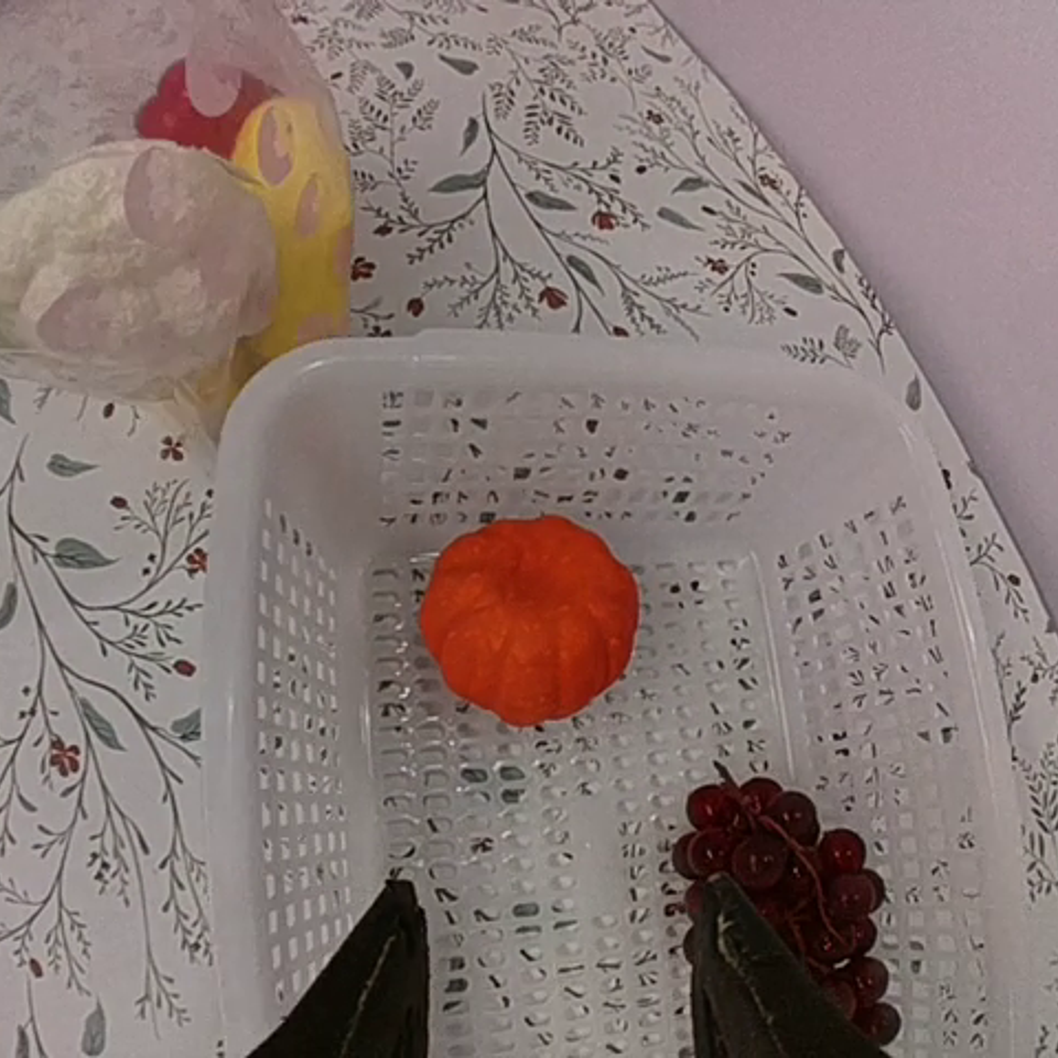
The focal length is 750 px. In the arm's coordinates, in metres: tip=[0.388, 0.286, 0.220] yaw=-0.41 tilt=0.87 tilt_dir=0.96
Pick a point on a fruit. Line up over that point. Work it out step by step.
Fruit: pixel (532, 607)
Spot straight below the gripper: (440, 856)
Error right in the picture ≈ 0.025 m
Error up in the picture ≈ 0.086 m
Picture right, in the arm's axes = (cos(yaw), sin(yaw)) = (cos(-0.41), sin(-0.41)) = (0.917, -0.399)
Picture up, in the arm's axes = (-sin(yaw), cos(yaw)) = (0.399, 0.917)
Move = error right × picture right + error up × picture up = 0.025 × (0.917, -0.399) + 0.086 × (0.399, 0.917) = (0.057, 0.069) m
Target = tip + move = (0.388, 0.286) + (0.057, 0.069) = (0.445, 0.355) m
Distance to move = √(0.057² + 0.069²) = 0.089 m
Lined up already (within 0.02 m)? 0.089 ≥ 0.02, so no
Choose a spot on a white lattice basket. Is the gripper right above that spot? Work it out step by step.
White lattice basket: pixel (768, 494)
Spot straight below the gripper: (440, 856)
Error right in the picture ≈ 0.136 m
Error up in the picture ≈ 0.149 m
Picture right, in the arm's axes = (cos(yaw), sin(yaw)) = (cos(-0.41), sin(-0.41)) = (0.917, -0.399)
Picture up, in the arm's axes = (-sin(yaw), cos(yaw)) = (0.399, 0.917)
Move = error right × picture right + error up × picture up = 0.136 × (0.917, -0.399) + 0.149 × (0.399, 0.917) = (0.184, 0.082) m
Target = tip + move = (0.388, 0.286) + (0.184, 0.082) = (0.572, 0.368) m
Distance to move = √(0.184² + 0.082²) = 0.201 m
Lined up (within 0.02 m)? 0.201 ≥ 0.02, so no
